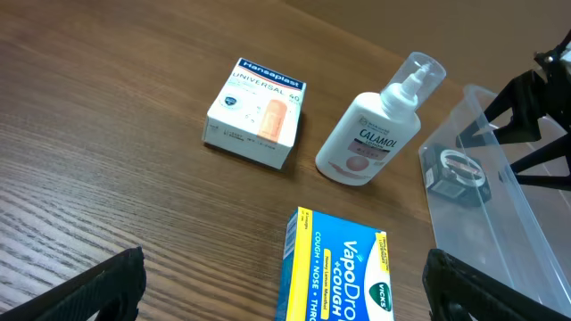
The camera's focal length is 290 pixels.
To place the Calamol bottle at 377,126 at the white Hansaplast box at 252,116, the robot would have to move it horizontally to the left in the image.
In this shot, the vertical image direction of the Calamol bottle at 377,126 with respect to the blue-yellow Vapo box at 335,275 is up.
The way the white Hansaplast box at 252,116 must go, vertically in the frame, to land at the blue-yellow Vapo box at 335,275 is down.
